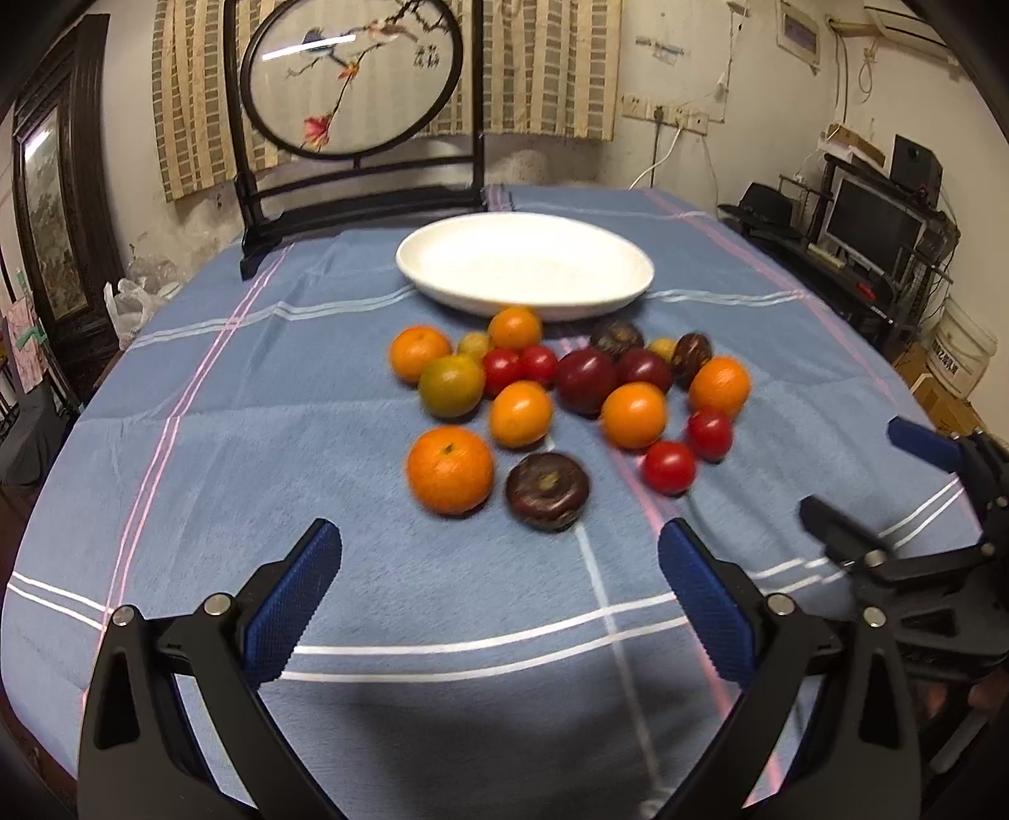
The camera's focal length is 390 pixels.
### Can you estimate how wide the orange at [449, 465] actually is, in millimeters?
42 millimeters

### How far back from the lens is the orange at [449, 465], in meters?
0.176 meters

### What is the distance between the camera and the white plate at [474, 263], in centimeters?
39.6 centimeters

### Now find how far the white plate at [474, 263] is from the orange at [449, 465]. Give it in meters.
0.289 meters

